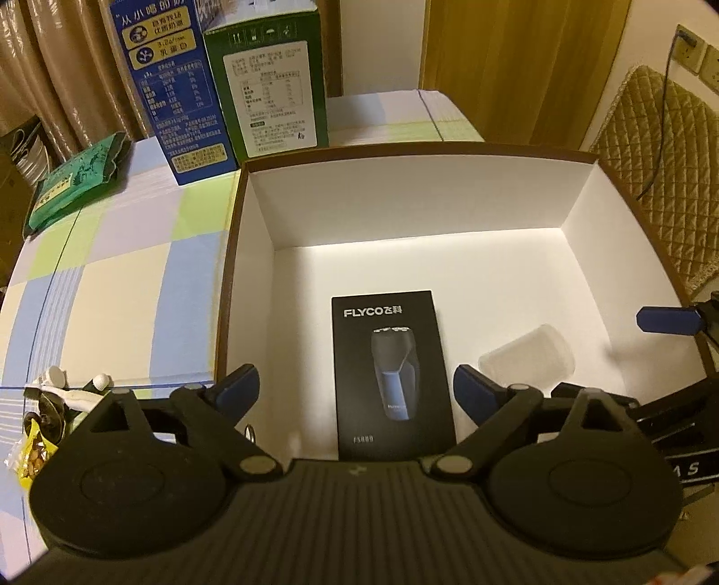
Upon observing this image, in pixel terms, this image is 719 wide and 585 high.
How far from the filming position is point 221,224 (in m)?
0.361

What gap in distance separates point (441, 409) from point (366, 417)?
0.167 feet

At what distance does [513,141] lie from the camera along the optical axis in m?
0.665

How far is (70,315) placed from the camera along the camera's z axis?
299mm

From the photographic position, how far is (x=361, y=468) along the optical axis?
0.197ft

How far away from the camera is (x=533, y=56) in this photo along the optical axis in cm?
47.4

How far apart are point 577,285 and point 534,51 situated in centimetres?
49.7

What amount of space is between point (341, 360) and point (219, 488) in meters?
0.182

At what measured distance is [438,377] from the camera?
22.3cm

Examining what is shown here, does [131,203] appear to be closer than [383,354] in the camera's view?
No

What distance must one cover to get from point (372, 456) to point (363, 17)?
1266 millimetres

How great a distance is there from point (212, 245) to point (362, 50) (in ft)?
3.509

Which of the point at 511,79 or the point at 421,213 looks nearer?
the point at 421,213

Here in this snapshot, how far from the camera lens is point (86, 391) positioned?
24.1cm

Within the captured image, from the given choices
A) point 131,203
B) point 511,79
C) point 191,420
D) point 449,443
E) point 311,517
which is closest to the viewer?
point 311,517

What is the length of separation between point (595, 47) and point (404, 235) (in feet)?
2.223

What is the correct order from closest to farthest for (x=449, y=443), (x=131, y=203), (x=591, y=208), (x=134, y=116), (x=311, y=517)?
(x=311, y=517) < (x=449, y=443) < (x=591, y=208) < (x=131, y=203) < (x=134, y=116)

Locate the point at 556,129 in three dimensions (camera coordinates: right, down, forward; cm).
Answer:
(48.6, -38.7, 64.8)

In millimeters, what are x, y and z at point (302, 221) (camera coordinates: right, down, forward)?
(-50, -62, 304)

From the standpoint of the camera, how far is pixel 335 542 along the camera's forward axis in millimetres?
41

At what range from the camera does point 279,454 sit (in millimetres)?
233

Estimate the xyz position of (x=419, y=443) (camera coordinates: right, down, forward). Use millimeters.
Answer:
(40, 100, 198)

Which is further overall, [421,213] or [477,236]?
[477,236]
